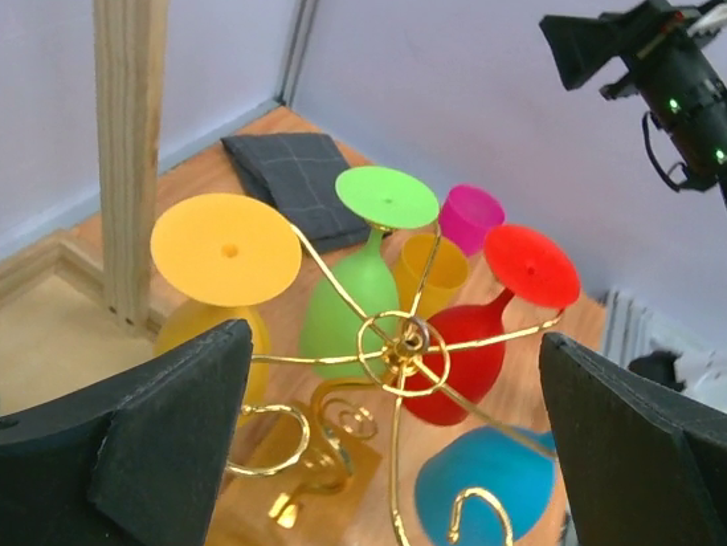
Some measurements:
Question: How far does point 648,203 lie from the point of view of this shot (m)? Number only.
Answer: 0.817

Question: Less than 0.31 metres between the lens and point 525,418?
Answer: Nope.

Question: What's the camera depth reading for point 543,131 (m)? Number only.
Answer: 0.834

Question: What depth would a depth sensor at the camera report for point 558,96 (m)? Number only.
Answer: 0.792

